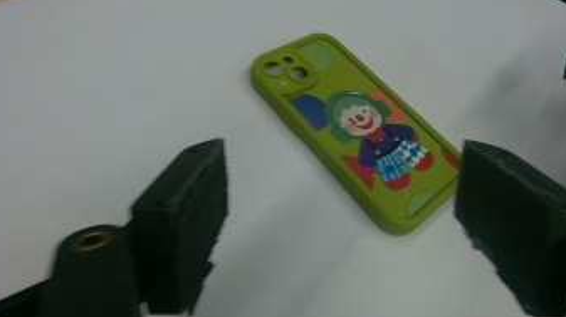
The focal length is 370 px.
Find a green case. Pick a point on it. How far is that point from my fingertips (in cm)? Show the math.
Where the fingertips would meet: at (343, 161), depth ≈ 11.2 cm
Green case: at (350, 129), depth ≈ 22.7 cm
Ahead = object depth − fingertip depth = 22.7 − 11.2 = 11.5 cm
Right of the fingertips ≈ 1.5 cm
Down from the fingertips ≈ -1.3 cm
Straight-line distance = √(ahead² + right² + down²) = √(11.5² + 1.5² + (-1.3)²) = 11.7 cm
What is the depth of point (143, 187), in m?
0.19
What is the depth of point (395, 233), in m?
0.20
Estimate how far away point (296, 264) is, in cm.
18.5
